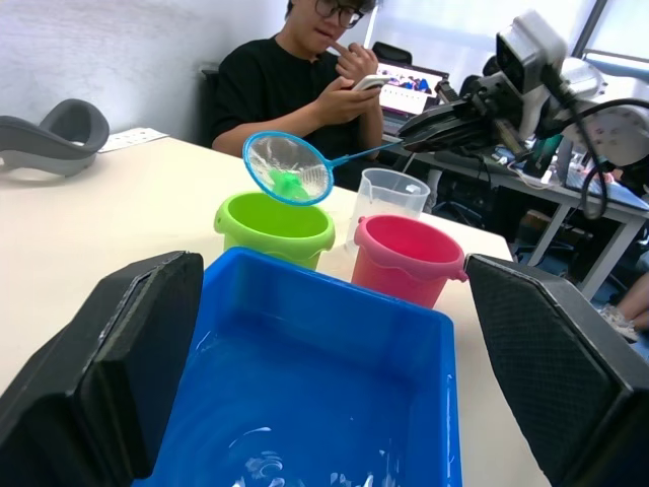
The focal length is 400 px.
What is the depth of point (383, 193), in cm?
53.7
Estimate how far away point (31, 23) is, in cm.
64.1
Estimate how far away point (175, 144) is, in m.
0.868
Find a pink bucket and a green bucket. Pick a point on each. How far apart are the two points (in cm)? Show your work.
Pink bucket: pixel (407, 261), depth ≈ 37.6 cm
Green bucket: pixel (300, 223), depth ≈ 46.0 cm
Gap in the image plane ≈ 11.1 cm
Depth gap = 46.0 - 37.6 = 8.4 cm
Total distance = √(gap in the image plane² + depth gap²) = √(11.1² + 8.4²) = 13.9 cm
